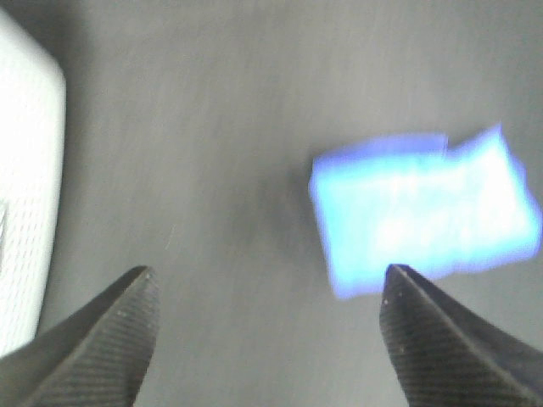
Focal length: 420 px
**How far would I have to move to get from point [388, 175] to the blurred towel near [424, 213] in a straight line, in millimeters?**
48mm.

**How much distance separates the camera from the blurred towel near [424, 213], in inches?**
15.1in.

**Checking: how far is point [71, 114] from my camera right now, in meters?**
0.384m.

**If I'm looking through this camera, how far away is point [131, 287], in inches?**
3.9in.

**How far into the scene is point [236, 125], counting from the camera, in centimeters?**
38.6cm.

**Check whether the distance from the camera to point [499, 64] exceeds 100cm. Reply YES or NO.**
NO.

